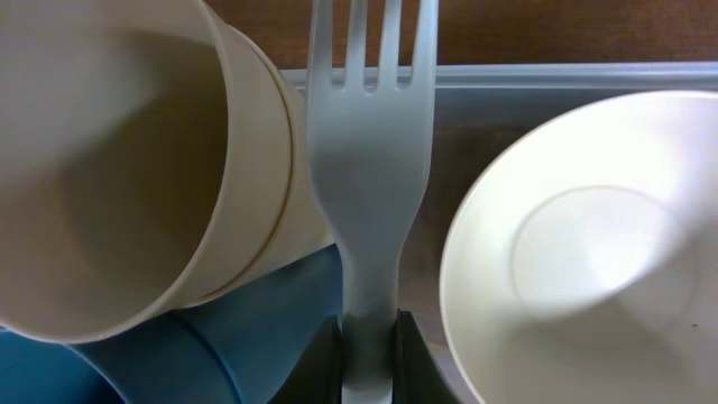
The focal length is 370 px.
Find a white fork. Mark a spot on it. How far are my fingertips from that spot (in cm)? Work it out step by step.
Where the fingertips would meet: pixel (354, 334), depth ≈ 9.5 cm
White fork: pixel (370, 127), depth ≈ 7.9 cm
Forward = object depth − fingertip depth = 7.9 − 9.5 = -1.6 cm
Right of the fingertips ≈ 0.3 cm
Down from the fingertips ≈ -5.1 cm
Total distance = √(forward² + right² + down²) = √((-1.6)² + 0.3² + (-5.1)²) = 5.4 cm
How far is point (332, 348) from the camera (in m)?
0.07
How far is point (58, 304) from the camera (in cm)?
9.4
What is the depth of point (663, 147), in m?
0.17
